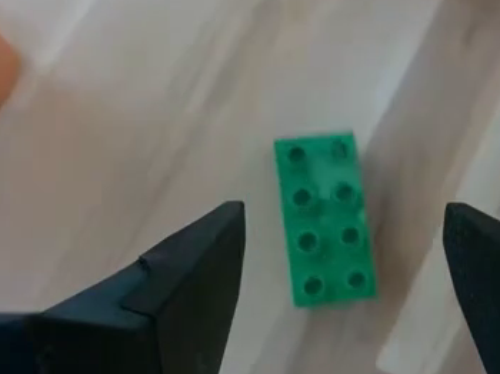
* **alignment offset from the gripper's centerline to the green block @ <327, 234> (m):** left 0.004, down 0.035
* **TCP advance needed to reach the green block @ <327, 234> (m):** 0.054
